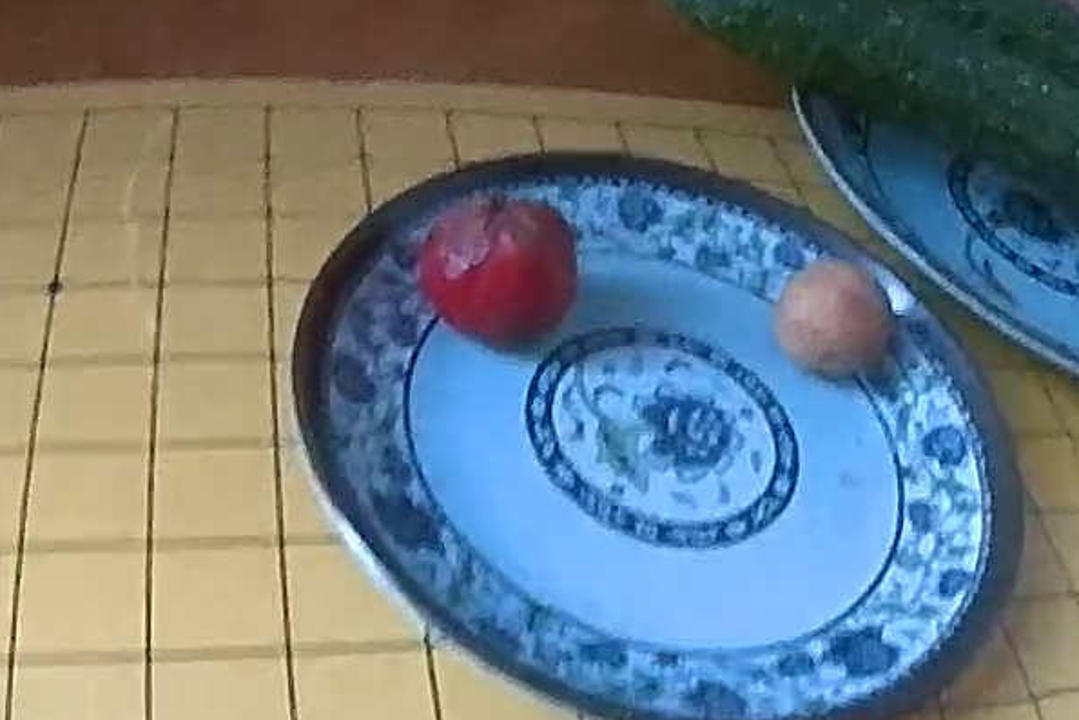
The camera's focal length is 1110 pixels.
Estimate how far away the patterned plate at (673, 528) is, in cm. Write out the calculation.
Real size ≈ 14.6 cm
Opposite edges: (323, 270), (993, 621)
Size in the image = √((993 − 323)² + (621 − 270)²) = 756 px
Distance from the camera = focal length × real size / size in the image = 1110 × 14.6 / 756 = 21.4 cm
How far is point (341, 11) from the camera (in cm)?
31.2
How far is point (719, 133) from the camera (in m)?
0.30
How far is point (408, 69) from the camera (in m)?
0.30
